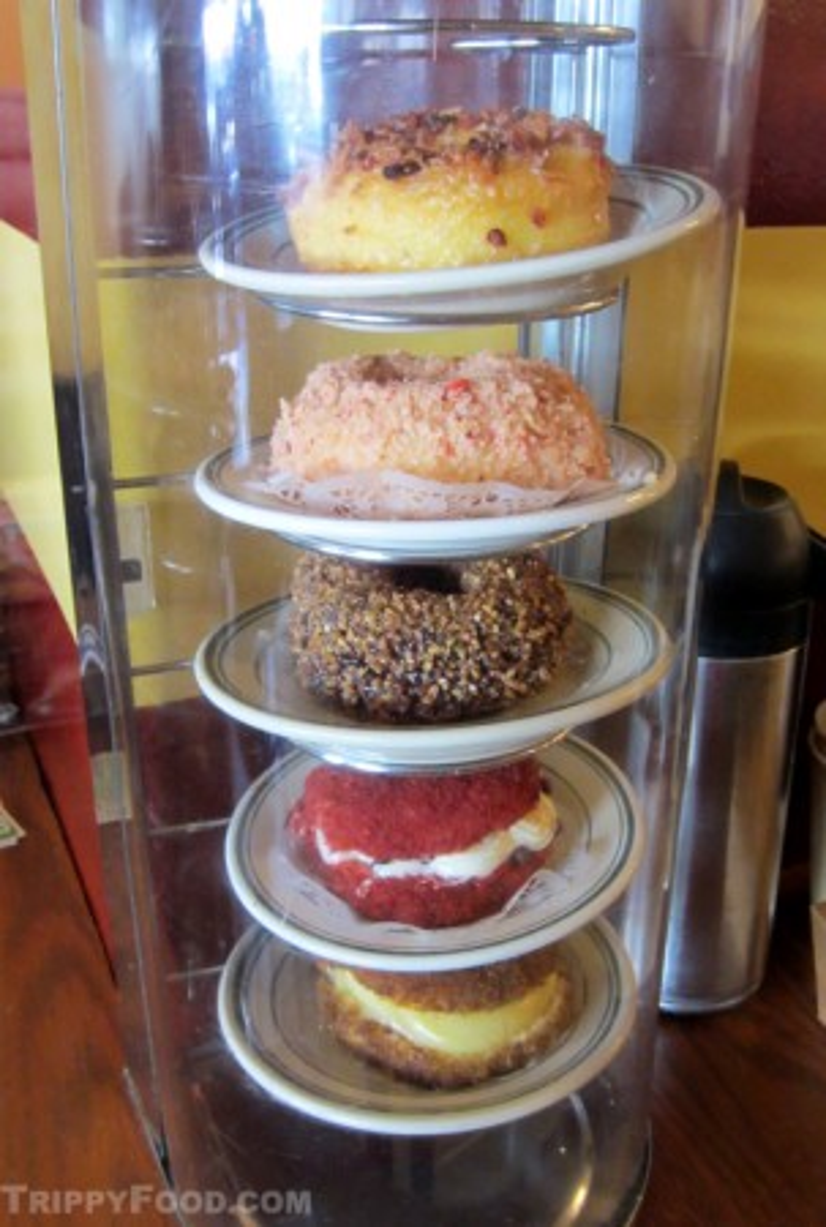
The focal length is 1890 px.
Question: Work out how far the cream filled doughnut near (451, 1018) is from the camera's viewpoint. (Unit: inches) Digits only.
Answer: 27.0

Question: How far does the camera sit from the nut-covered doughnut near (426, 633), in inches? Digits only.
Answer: 25.1

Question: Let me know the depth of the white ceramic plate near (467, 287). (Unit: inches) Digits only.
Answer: 22.7

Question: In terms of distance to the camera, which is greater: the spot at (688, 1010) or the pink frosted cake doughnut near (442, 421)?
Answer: spot at (688, 1010)

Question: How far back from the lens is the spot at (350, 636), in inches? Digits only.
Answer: 25.3

